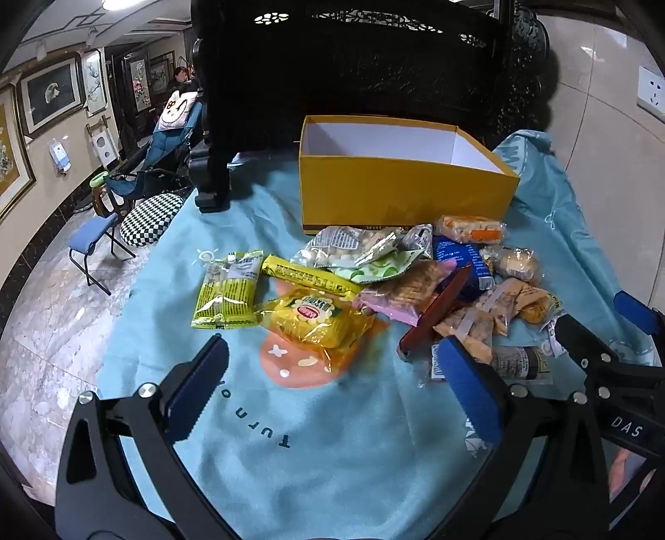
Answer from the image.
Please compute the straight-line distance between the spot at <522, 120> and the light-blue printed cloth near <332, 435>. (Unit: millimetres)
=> 657 millimetres or so.
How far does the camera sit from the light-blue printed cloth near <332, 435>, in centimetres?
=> Roughly 18.0 centimetres.
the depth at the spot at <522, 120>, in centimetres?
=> Roughly 37.9 centimetres from the viewpoint.
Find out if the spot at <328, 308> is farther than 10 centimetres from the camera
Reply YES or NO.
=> YES.
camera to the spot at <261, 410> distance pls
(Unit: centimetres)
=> Looks like 19.3 centimetres.
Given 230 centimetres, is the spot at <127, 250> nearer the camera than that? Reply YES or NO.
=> YES.
